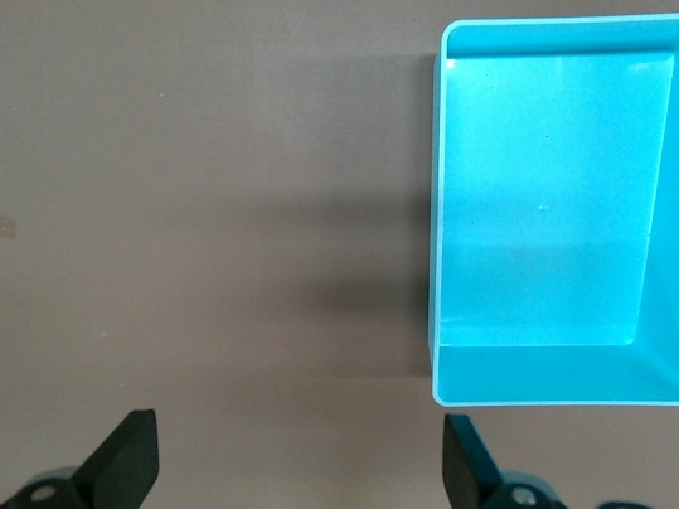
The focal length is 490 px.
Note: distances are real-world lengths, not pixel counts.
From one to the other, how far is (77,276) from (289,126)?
0.933ft

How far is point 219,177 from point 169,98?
89 millimetres

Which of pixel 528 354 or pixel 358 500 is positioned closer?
pixel 528 354

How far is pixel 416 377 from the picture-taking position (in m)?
0.543

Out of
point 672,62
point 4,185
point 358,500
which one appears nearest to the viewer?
point 672,62

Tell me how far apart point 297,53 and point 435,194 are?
0.189 meters

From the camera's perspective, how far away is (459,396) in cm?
44.1

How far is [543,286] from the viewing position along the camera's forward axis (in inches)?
20.01

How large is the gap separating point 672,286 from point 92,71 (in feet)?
1.954

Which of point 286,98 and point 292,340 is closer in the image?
point 286,98

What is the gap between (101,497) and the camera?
0.115 meters

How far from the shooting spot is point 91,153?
49.2cm

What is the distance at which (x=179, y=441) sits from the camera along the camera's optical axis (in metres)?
0.578

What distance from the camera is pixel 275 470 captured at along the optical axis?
22.97 inches

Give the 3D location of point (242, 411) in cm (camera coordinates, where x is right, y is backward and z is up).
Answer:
(-11.2, -56.4, -18.1)

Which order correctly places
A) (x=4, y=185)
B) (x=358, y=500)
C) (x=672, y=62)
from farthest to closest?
(x=358, y=500) → (x=4, y=185) → (x=672, y=62)

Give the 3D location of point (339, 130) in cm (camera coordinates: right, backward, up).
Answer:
(0.0, -47.7, 12.2)

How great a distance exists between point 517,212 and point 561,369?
16.0 cm

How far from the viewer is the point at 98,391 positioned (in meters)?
0.564

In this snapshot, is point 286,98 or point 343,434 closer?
point 286,98

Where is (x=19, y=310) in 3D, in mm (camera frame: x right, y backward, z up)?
(-359, -542, -63)

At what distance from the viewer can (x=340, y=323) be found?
1.739 ft

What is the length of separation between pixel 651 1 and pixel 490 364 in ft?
1.207
